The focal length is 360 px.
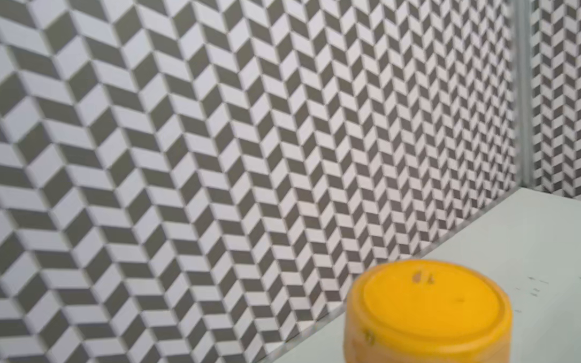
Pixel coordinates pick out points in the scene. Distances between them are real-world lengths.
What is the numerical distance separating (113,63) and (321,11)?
0.738 ft

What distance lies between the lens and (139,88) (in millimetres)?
407

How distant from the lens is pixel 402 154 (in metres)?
0.545

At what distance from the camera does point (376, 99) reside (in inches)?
19.94

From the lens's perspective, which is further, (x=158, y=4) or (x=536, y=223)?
(x=536, y=223)

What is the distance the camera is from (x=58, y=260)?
41.7 cm

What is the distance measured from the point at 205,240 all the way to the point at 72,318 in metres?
0.130

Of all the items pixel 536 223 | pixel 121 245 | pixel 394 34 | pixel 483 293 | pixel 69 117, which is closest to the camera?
pixel 483 293

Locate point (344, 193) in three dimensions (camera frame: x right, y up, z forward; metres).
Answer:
(0.083, -0.018, 0.517)

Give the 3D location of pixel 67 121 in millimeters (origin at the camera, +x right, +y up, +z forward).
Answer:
(-187, 50, 395)

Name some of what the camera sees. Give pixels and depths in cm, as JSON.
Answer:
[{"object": "orange lid", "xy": [424, 303], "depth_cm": 6.9}]

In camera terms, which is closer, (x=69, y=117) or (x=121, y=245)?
(x=69, y=117)

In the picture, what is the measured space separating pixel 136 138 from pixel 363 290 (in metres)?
0.380

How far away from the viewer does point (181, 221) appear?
448mm

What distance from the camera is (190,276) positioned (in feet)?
1.520

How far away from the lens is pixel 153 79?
409mm

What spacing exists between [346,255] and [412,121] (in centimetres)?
22.2

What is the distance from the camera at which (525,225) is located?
55.4 centimetres
